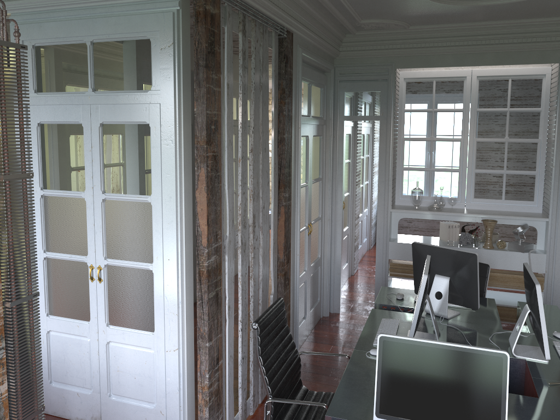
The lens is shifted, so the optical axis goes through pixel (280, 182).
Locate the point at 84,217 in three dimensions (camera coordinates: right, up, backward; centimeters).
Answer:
(-129, -23, -319)

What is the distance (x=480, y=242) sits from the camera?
5139 mm

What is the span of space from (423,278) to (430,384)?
940 mm

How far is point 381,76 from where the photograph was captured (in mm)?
4969

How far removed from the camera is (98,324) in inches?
127

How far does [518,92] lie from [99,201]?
13.6 feet

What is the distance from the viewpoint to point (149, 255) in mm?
3047

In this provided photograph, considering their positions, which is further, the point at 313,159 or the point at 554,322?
the point at 313,159

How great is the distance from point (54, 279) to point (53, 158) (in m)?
0.83

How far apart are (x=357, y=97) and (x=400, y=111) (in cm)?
52

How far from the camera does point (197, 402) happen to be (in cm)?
362

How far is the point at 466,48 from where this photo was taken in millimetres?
4636

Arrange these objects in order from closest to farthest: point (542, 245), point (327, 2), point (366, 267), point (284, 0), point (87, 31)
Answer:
point (87, 31), point (284, 0), point (327, 2), point (542, 245), point (366, 267)

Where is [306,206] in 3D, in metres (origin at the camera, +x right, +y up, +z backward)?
(0.25, -0.23, -4.59)

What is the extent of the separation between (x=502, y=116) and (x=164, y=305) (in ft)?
12.7

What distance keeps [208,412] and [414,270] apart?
70.3 inches

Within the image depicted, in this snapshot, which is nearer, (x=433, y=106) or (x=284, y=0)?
(x=284, y=0)

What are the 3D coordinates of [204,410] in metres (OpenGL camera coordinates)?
(-0.42, -1.26, -2.68)

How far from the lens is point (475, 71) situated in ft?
16.4

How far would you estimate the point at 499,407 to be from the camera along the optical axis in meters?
1.79

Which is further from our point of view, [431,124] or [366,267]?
[366,267]

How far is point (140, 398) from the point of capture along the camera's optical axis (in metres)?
3.18

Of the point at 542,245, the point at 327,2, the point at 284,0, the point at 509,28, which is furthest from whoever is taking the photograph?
the point at 542,245
